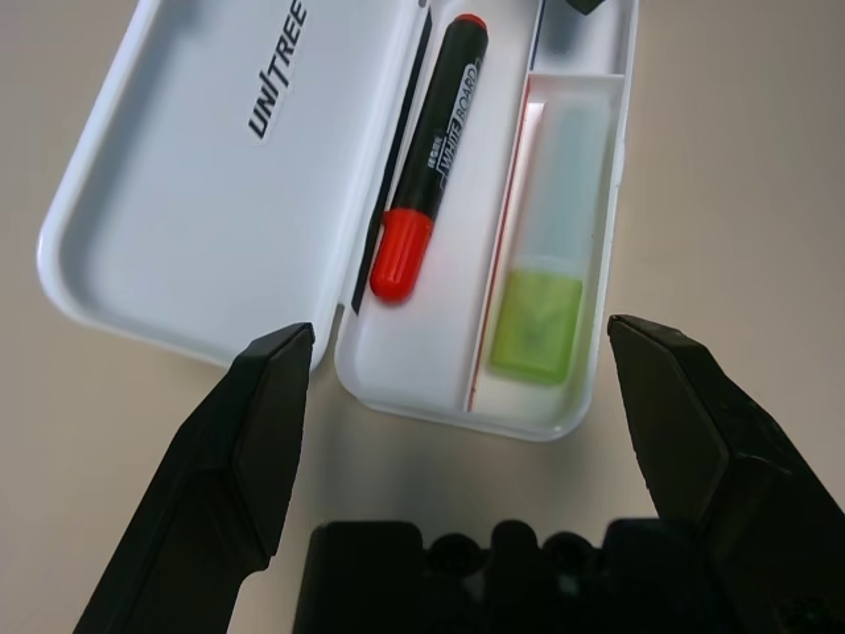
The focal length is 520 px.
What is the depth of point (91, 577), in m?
0.173
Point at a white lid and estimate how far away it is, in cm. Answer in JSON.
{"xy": [198, 237], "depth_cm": 14.4}
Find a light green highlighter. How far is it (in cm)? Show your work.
Position in the image: (549, 260)
Endpoints: (517, 230), (591, 245)
Apparent size = sqrt((591 - 517)^2 + (245 - 230)^2) = 76 px
Actual size ≈ 2.7 cm
Depth = focal length * actual size / apparent size = 520 * 2.7 / 76 = 18.5 cm
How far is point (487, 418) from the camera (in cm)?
17.2
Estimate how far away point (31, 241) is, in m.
0.221
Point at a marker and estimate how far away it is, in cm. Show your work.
Position in the image: (412, 214)
Endpoints: (408, 151), (451, 164)
Apparent size = sqrt((451 - 408)^2 + (164 - 151)^2) = 45 px
Actual size ≈ 1.7 cm
Depth = focal length * actual size / apparent size = 520 * 1.7 / 45 = 19.6 cm
